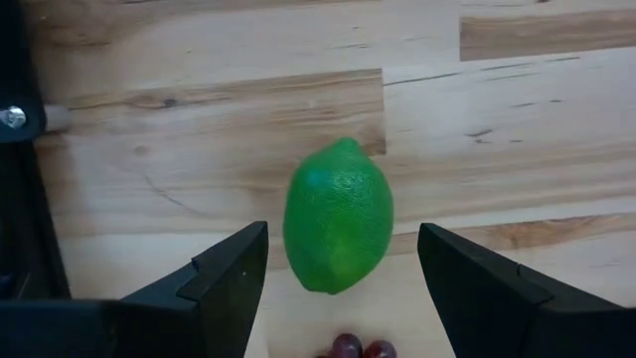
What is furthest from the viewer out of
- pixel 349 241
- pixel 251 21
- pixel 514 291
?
pixel 251 21

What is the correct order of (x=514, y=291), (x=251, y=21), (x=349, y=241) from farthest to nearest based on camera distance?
1. (x=251, y=21)
2. (x=349, y=241)
3. (x=514, y=291)

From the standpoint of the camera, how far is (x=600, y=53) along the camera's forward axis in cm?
16.1

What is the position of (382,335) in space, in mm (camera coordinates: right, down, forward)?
(37, 91, 190)

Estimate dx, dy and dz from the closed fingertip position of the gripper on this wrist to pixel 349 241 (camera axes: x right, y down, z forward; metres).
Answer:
(0.001, 0.004, 0.018)

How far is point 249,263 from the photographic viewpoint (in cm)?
8.5

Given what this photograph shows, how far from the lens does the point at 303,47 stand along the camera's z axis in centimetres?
15.8

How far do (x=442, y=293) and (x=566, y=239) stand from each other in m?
0.138

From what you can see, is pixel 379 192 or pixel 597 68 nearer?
pixel 379 192

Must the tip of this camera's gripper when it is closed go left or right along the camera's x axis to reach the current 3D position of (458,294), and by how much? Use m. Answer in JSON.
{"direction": "right", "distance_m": 0.025}

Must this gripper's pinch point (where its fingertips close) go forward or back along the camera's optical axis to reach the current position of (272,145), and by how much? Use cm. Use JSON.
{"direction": "forward", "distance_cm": 5.8}

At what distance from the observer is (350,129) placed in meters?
0.166

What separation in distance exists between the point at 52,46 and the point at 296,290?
176 millimetres

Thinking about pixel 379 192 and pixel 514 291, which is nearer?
pixel 514 291

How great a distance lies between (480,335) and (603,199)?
15.9 centimetres

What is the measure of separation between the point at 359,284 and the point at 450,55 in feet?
0.432

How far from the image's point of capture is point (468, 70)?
16.1 centimetres

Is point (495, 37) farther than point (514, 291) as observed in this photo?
Yes

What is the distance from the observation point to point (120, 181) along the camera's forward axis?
169 mm

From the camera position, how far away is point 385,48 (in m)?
0.159

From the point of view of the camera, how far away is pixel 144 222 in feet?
0.572

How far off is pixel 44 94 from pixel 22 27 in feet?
0.111

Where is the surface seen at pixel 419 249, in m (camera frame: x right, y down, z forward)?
(0.033, 0.022, 0.107)

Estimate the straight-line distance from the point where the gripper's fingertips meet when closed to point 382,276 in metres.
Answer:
0.085

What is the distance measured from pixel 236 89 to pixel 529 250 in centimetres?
18.3

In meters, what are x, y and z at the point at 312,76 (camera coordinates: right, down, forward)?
(-0.004, -0.053, 0.161)

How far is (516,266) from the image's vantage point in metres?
0.073
